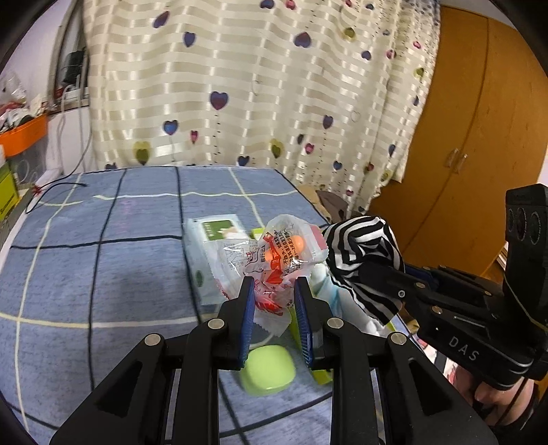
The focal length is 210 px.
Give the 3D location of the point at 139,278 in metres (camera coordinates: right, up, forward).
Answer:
(-0.203, -0.073, 0.269)

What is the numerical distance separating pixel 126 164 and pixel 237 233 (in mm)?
485

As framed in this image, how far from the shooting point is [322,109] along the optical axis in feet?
2.401

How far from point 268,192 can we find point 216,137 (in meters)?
0.295

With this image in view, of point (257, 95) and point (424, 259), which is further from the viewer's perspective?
point (424, 259)

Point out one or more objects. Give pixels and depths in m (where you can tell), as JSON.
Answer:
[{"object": "crinkled clear snack packet", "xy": [277, 253]}, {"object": "blue checked bedspread", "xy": [102, 274], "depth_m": 0.245}]

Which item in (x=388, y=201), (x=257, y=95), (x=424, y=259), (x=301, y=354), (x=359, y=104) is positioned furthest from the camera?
(x=388, y=201)

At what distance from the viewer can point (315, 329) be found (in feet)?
0.248

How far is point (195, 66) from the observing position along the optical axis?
1.445 feet

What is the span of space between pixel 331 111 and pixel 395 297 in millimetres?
846

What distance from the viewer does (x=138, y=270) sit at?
0.911 ft

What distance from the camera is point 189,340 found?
66 mm

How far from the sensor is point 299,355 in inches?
9.72

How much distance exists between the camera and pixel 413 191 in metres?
0.863

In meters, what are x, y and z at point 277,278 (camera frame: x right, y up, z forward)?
(0.003, -0.027, 0.115)

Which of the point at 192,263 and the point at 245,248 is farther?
the point at 192,263

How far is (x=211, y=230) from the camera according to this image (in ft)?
0.982

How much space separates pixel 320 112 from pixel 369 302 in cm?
81.0
